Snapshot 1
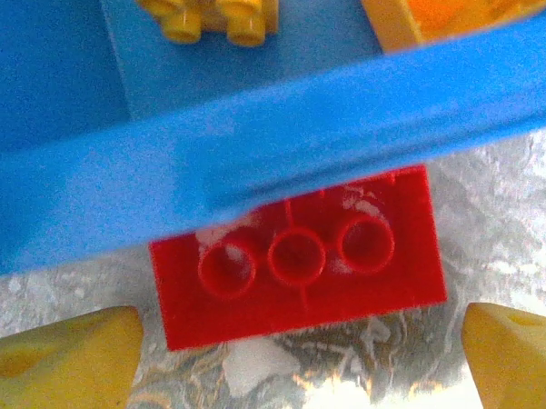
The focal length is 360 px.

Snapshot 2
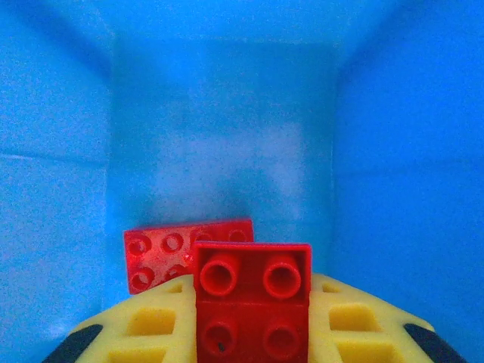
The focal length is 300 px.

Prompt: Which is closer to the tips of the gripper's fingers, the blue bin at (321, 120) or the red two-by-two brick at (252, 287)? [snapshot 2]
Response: red two-by-two brick

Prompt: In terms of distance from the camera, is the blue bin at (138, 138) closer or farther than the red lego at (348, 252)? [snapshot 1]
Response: closer

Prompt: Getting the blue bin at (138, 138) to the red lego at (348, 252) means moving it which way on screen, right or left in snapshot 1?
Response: right

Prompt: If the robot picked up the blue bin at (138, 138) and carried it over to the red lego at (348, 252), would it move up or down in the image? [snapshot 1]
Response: down

